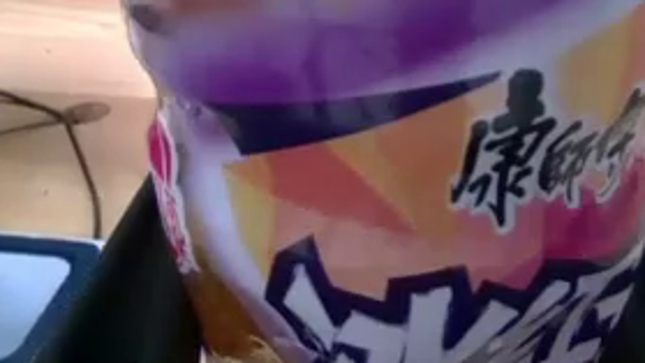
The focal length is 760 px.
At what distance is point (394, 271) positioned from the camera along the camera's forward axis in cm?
7.4

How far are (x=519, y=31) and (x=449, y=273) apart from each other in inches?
0.97

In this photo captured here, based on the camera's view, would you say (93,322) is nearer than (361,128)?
No

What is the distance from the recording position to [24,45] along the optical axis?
0.729 m

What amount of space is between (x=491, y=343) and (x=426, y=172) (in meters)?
0.022

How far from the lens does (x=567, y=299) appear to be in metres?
0.079

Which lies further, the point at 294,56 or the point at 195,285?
the point at 195,285

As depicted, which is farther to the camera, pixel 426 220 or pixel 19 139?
pixel 19 139

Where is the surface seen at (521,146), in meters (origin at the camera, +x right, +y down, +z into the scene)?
(0.018, -0.003, 0.068)

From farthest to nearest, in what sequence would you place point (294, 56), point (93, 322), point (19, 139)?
point (19, 139)
point (93, 322)
point (294, 56)

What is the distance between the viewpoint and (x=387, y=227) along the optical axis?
0.071 metres

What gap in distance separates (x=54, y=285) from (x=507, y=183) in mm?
328

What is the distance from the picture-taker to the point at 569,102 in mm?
67

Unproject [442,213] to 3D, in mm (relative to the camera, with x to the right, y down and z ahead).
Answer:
(11, 3, 71)

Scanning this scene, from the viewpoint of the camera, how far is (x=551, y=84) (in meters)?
0.066

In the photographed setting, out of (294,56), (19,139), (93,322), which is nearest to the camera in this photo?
(294,56)

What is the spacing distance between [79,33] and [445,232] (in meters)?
0.692

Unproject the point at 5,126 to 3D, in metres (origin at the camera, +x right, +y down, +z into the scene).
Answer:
(-0.287, -0.050, 0.682)

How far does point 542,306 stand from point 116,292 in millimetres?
50

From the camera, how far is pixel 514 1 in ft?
0.200

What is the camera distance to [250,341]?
0.085m

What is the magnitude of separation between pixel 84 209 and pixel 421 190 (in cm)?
51.1

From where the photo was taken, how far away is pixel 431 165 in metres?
0.068
